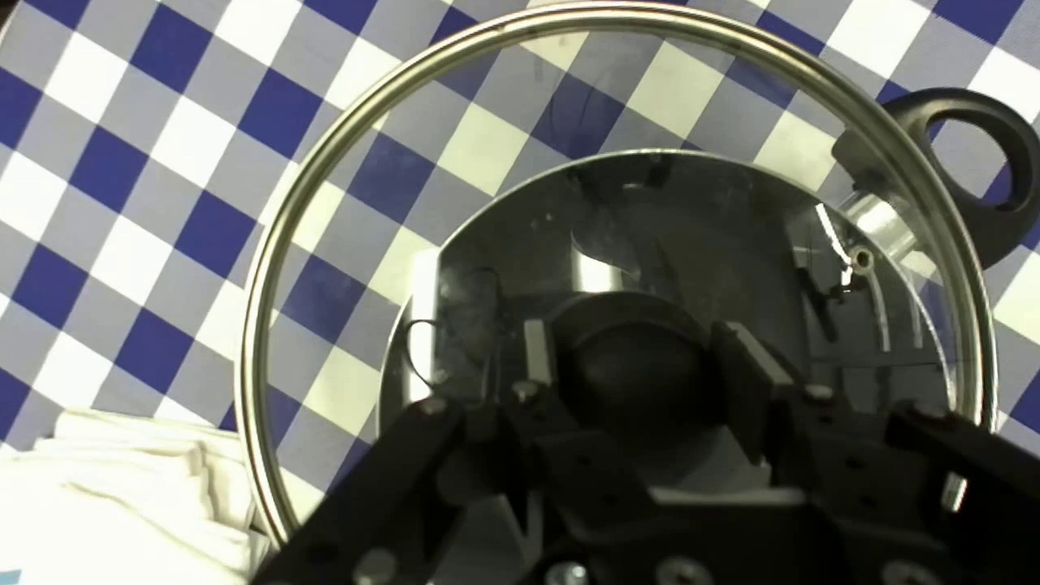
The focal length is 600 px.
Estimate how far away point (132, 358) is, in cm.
38.8
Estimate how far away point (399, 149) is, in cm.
36.7
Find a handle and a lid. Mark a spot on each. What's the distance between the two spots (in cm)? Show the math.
Handle: pixel (998, 224), depth ≈ 24.5 cm
Lid: pixel (644, 201), depth ≈ 20.4 cm
Gap in the image plane ≈ 15.4 cm
Depth gap = 24.5 - 20.4 = 4.1 cm
Total distance = √(gap in the image plane² + depth gap²) = √(15.4² + 4.1²) = 15.9 cm
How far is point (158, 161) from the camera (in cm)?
37.8
